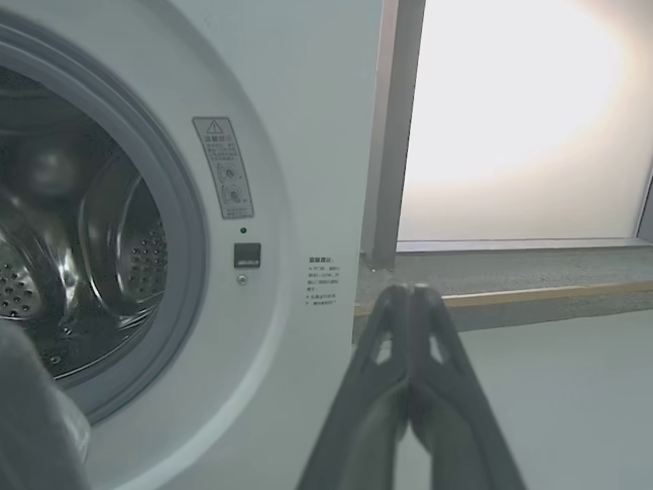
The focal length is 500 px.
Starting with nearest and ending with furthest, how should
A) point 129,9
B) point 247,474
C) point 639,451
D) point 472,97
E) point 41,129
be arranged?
point 129,9, point 247,474, point 41,129, point 639,451, point 472,97

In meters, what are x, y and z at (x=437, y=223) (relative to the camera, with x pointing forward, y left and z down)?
(1.656, -0.367, -0.069)

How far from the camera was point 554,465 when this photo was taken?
0.886 meters

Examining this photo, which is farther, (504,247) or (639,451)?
(504,247)

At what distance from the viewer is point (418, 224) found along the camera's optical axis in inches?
64.51

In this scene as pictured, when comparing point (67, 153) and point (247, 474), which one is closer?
point (247, 474)

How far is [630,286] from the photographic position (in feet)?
4.789

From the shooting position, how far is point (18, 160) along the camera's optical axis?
673 millimetres

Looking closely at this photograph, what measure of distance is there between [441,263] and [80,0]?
1.269m

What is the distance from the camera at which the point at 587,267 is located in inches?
61.84

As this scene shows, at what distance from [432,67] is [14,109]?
112.0 centimetres

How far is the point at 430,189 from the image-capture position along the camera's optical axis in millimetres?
1604

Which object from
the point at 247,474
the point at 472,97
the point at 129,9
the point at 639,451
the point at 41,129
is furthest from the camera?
the point at 472,97

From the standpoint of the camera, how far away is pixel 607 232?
1806 millimetres

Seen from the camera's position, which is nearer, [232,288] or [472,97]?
[232,288]

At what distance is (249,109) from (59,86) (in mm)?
121

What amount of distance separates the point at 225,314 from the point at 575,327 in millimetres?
1280

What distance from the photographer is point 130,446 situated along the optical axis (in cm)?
47.8

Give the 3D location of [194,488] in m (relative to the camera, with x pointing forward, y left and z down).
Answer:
(0.489, 0.121, 0.226)

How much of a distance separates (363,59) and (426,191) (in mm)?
1244

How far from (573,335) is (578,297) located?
0.136 meters

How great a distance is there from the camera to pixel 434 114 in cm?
151.5

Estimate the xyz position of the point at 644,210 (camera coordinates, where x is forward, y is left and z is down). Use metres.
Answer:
(1.808, -1.256, -0.136)
